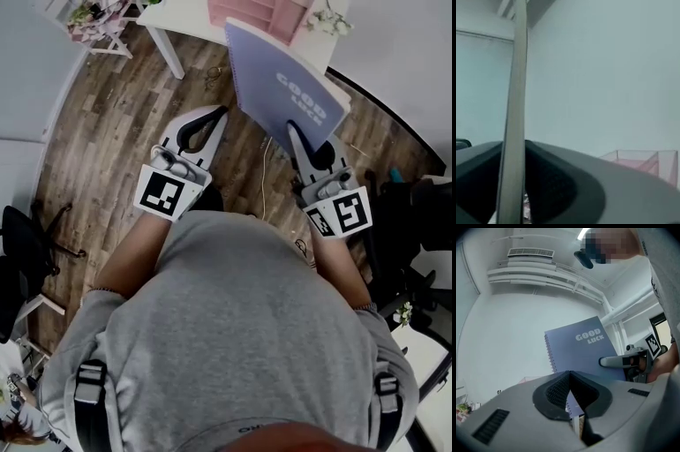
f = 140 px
Depth comparison between the spot at pixel (590, 15) and the spot at pixel (500, 18): which is farther?
A) the spot at pixel (500, 18)
B) the spot at pixel (590, 15)
Answer:
A
The spot at pixel (622, 51) and the spot at pixel (543, 29): how much farther off is the second one?
A) 14.9 cm
B) 59.2 cm
C) 118.0 cm
D) 29.7 cm
Answer:
B
Does the spot at pixel (603, 89) sit beyond the 90 cm mark from the camera?
A) No
B) Yes
Answer:
B
In this picture, how far from the camera is the spot at pixel (576, 24)?
A) 74.2 cm
B) 119.4 cm
Answer:
B
